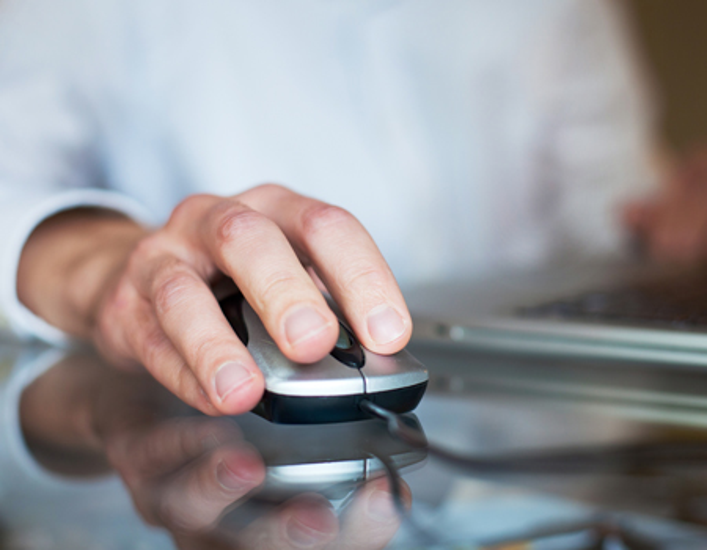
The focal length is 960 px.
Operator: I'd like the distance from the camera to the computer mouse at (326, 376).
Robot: Approximately 33.7 cm.
